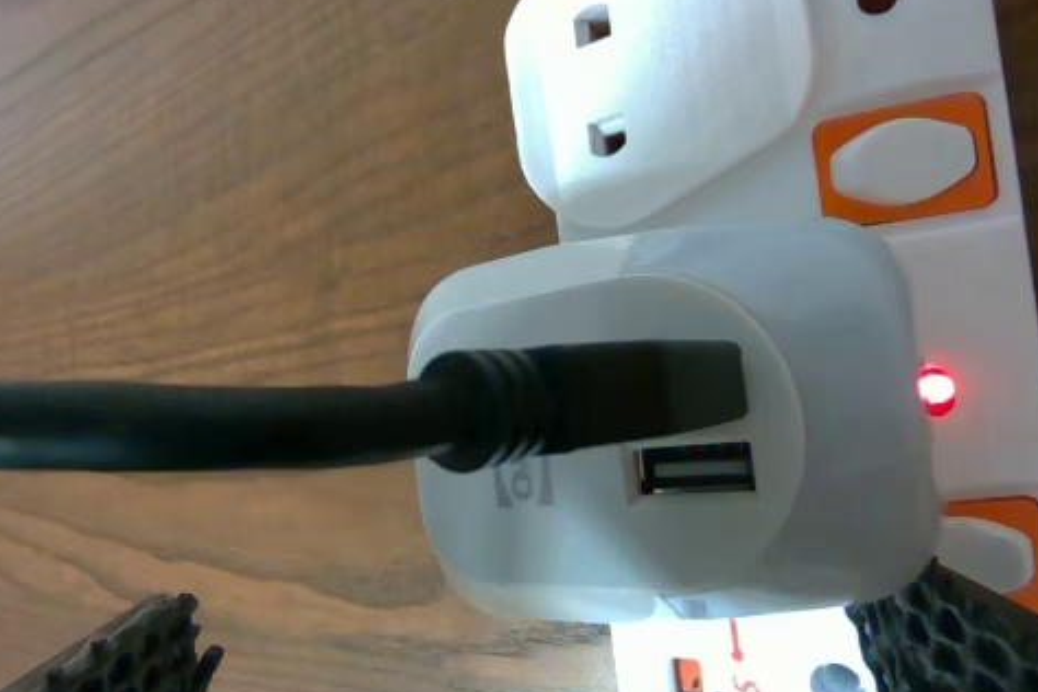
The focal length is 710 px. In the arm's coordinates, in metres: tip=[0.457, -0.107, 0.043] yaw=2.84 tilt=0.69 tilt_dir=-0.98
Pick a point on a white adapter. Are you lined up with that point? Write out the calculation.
White adapter: pixel (577, 535)
Going straight down, the gripper lands at: (504, 637)
Offset right in the picture: about 0.012 m
Offset up in the picture: about 0.016 m
Picture right, in the arm's axes = (cos(yaw), sin(yaw)) = (cos(2.84), sin(2.84)) = (-0.955, 0.297)
Picture up, in the arm's axes = (-sin(yaw), cos(yaw)) = (-0.297, -0.955)
Move = offset right * picture right + offset up * picture up = 0.012 * (-0.955, 0.297) + 0.016 * (-0.297, -0.955) = (-0.016, -0.012) m
Target = tip + move = (0.457, -0.107) + (-0.016, -0.012) = (0.441, -0.119) m
Length of the move = sqrt((-0.016)^2 + (-0.012)^2) = 0.02000 m
Lined up (within 0.02 m)? 0.02000 >= 0.02, so no
